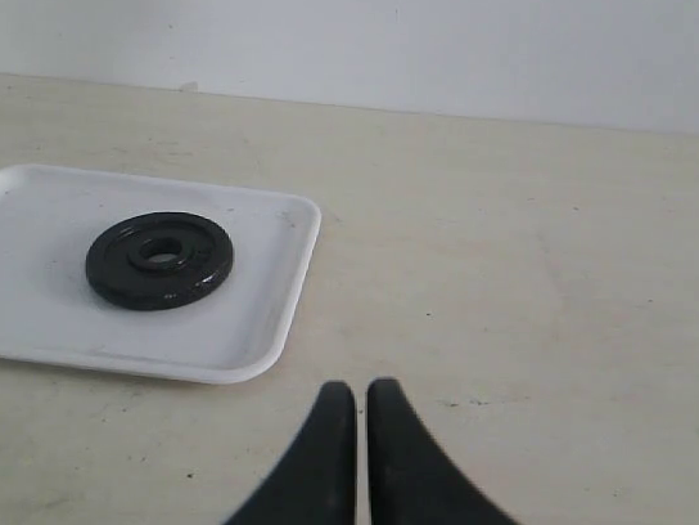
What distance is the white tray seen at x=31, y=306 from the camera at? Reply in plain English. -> The estimated depth of the white tray seen at x=31, y=306 from the camera is 391 mm.
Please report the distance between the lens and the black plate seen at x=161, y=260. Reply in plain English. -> Along the camera's viewing axis, the black plate seen at x=161, y=260 is 429 mm out.
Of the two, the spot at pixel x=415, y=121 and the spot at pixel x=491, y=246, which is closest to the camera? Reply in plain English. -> When the spot at pixel x=415, y=121 and the spot at pixel x=491, y=246 are compared by distance to the camera, the closer is the spot at pixel x=491, y=246.
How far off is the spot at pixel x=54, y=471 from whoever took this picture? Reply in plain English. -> The distance between the camera and the spot at pixel x=54, y=471 comes out to 300 mm.
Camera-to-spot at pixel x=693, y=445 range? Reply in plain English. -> In this image, the depth of the spot at pixel x=693, y=445 is roughly 329 mm.
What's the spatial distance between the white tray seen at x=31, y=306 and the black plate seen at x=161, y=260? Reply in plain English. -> The white tray seen at x=31, y=306 and the black plate seen at x=161, y=260 are 81 mm apart.
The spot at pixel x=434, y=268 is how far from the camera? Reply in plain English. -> The depth of the spot at pixel x=434, y=268 is 444 mm.
